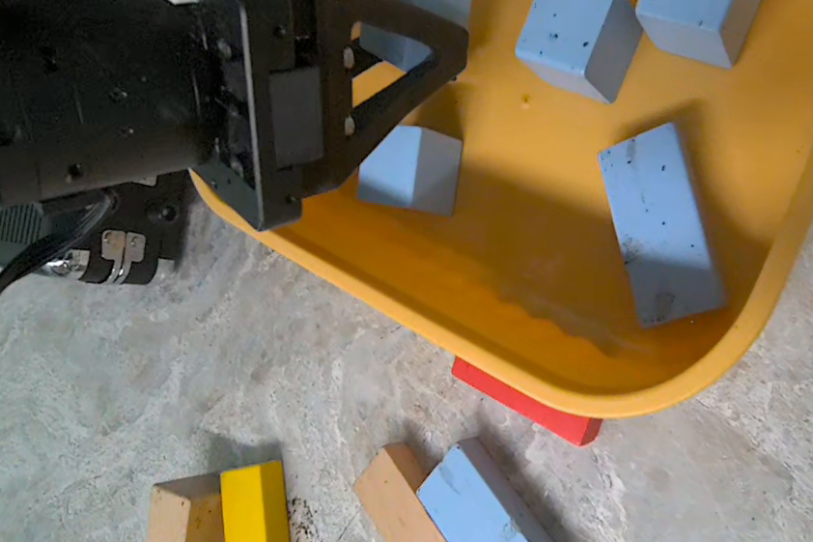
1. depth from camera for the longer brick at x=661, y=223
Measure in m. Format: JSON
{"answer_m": 0.218}
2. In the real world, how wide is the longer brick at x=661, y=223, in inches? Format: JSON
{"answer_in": 1.1}
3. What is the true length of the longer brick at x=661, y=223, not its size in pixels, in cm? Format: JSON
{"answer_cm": 5.9}
